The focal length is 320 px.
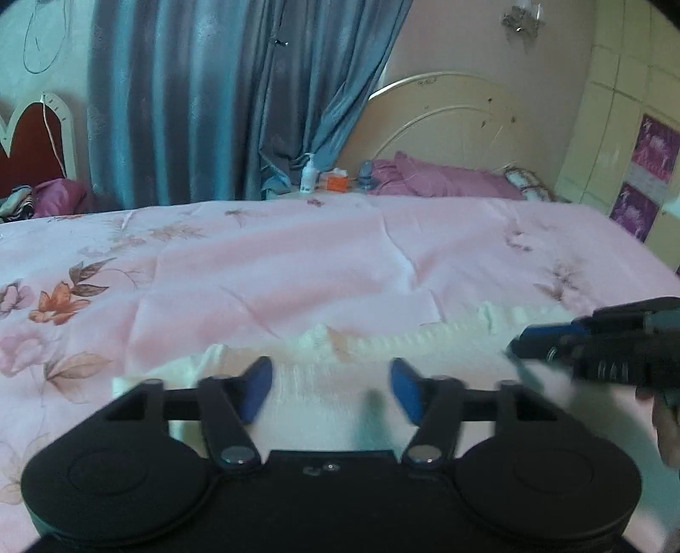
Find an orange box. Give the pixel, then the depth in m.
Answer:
(335, 181), 1.369 m

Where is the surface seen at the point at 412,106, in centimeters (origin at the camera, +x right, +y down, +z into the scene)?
(40.6, -93.3, 139.1)

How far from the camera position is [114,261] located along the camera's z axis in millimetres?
230

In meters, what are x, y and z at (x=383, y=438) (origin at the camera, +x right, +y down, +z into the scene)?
(0.029, 0.084, 0.164)

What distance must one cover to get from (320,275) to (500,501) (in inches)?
9.36

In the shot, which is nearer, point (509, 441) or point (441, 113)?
point (509, 441)

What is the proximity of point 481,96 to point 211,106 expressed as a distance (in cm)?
146.3

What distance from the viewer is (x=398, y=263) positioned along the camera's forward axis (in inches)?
12.10

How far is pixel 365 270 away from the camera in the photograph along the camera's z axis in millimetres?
290

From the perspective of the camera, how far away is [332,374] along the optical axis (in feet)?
0.637

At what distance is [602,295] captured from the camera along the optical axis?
34.5 cm

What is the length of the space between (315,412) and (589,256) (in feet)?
1.857

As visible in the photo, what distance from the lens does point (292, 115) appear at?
1.244 m

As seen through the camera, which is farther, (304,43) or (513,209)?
(304,43)

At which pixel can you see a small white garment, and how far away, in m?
(332,383), 0.189 m

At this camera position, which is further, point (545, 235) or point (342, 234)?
point (545, 235)

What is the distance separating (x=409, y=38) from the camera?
1157 millimetres

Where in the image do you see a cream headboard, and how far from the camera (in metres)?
[446,127], 1.516 metres

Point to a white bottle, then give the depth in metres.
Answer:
(307, 174), 1.312 metres

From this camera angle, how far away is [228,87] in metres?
1.036

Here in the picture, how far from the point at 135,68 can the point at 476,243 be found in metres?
1.328

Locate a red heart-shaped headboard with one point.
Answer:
(33, 141)

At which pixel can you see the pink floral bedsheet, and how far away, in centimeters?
[297,255], 28.9 centimeters
